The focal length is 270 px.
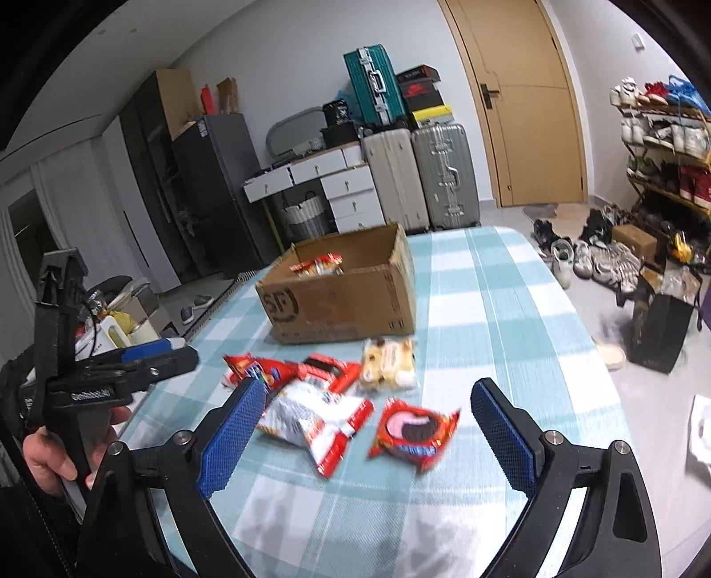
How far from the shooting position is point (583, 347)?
265mm

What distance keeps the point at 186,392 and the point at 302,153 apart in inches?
85.81

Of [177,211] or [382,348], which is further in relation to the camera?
[177,211]

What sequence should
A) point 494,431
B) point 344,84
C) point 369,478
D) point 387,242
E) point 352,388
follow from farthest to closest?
point 344,84
point 387,242
point 352,388
point 369,478
point 494,431

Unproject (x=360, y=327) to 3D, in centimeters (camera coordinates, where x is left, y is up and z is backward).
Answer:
(1.1, -2.8, -39.8)

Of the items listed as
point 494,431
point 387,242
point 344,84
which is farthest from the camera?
point 344,84

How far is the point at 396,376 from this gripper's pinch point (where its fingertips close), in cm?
19.0

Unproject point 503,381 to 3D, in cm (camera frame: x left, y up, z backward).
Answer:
(-15.5, -8.4, -27.7)

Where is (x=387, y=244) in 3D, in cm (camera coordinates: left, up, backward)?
(-3.5, 11.7, -49.4)

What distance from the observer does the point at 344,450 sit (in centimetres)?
25.1

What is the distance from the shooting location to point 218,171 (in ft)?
6.450

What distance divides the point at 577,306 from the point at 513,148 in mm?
1764

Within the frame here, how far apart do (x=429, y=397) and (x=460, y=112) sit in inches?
98.29

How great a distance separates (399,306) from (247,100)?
2.946 metres

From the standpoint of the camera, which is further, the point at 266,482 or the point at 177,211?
the point at 177,211

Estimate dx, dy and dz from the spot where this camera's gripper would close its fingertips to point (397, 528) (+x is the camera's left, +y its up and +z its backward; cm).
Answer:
(-2.4, -15.3, -4.8)

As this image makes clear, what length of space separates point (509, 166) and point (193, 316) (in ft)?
10.505

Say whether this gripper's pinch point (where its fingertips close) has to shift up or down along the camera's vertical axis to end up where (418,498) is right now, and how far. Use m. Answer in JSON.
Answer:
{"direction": "down", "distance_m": 0.133}

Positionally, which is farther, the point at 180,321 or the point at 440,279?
the point at 180,321

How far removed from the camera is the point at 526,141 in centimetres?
185.0

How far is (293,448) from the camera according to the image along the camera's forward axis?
0.279 metres

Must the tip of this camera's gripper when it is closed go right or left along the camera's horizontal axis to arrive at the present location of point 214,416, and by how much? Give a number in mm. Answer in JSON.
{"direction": "left", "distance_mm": 52}

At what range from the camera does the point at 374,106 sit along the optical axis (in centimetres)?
160.4

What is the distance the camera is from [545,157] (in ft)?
6.167

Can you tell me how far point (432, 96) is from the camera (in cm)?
154.4

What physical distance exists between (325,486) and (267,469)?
0.257 ft

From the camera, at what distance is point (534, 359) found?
0.285 m
